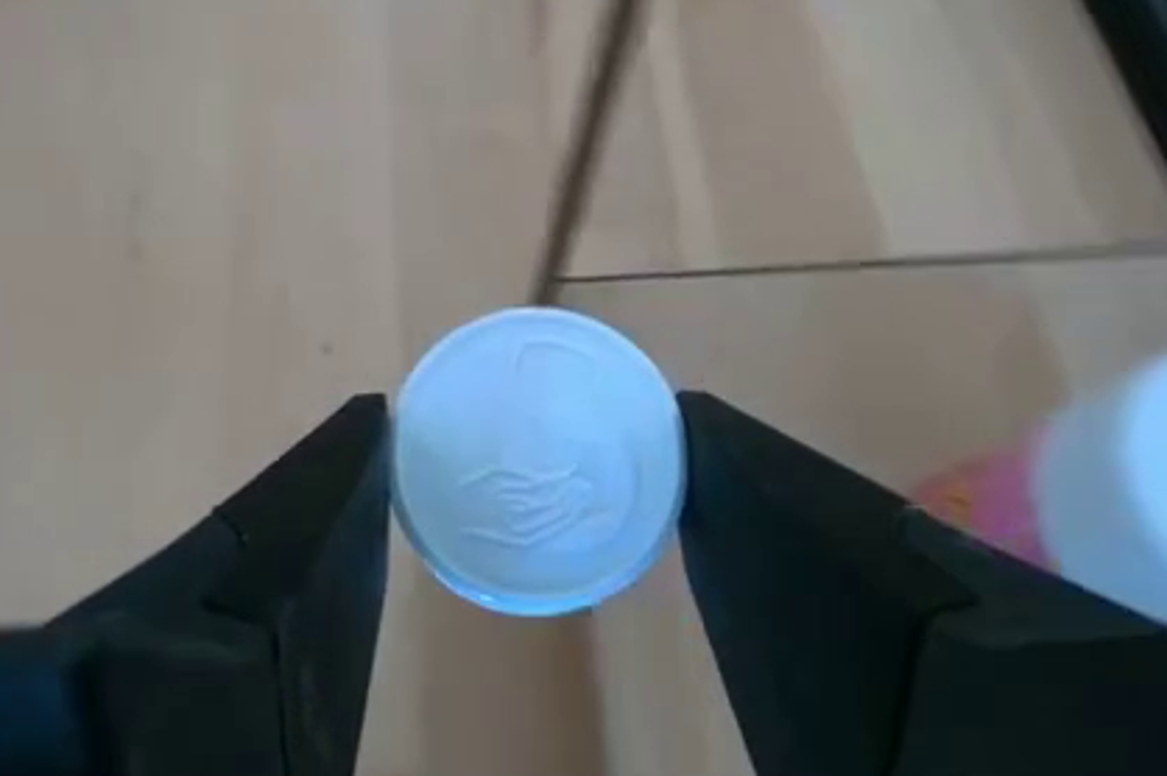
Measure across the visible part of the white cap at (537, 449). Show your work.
Actual size: about 3.4 cm
Endpoints: (537, 308), (537, 612)
Apparent size = 612 - 308 = 304 px
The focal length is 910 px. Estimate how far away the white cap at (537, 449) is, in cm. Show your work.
Depth = focal length * actual size / apparent size = 910 * 3.4 / 304 = 10.2 cm
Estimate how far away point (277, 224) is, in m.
0.258
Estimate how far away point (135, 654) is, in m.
0.038
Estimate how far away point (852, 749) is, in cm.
6.9
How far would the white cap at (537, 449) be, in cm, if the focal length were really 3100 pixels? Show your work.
Depth = focal length * actual size / apparent size = 3100 * 3.4 / 304 = 34.7 cm
